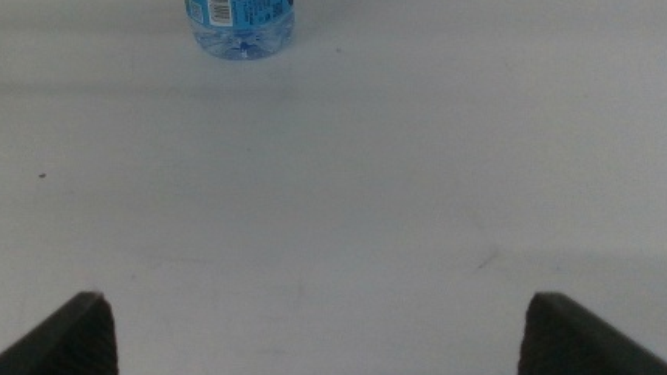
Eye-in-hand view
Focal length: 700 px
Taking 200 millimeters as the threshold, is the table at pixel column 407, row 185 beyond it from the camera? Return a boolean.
True

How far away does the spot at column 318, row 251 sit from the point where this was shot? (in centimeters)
About 29.9 centimeters.

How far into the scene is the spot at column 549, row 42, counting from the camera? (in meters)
About 0.423 meters.

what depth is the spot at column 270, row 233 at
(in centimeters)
About 30.8 centimeters.

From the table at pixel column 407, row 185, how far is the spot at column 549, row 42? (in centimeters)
About 15.6 centimeters.

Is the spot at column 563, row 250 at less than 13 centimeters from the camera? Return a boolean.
False

